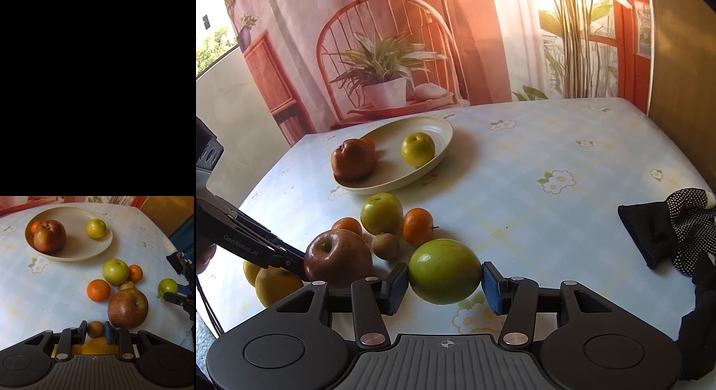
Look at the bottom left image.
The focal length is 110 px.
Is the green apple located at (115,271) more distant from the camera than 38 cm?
no
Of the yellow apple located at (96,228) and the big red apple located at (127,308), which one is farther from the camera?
the yellow apple
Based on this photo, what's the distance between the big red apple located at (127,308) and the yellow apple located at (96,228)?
17.1 cm
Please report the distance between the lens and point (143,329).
20.1 cm
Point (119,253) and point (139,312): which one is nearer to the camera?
point (139,312)
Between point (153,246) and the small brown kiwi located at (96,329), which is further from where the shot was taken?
point (153,246)
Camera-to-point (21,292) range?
15.8 cm
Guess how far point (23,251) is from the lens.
18.2 cm
